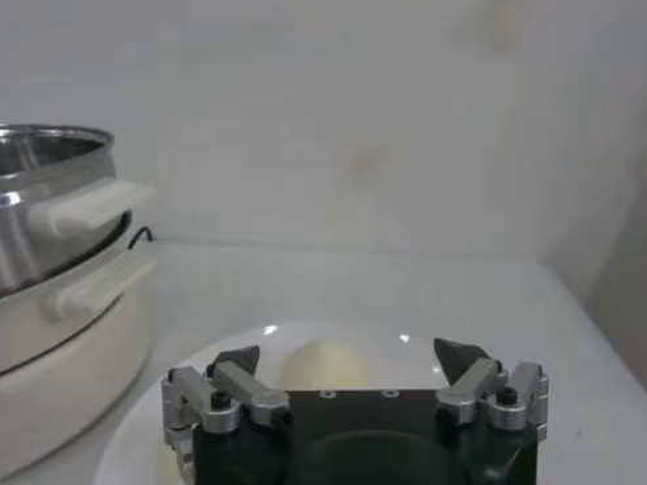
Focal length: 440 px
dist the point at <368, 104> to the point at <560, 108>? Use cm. I get 25.5 cm.
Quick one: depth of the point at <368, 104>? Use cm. The depth is 59.8 cm.
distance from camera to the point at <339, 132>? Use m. The depth is 0.616 m.
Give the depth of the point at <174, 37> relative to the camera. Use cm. The point at <174, 37> sits about 59.3 cm away.
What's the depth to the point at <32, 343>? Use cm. The point at <32, 343> sits about 31.4 cm away.
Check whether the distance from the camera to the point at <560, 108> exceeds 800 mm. nope
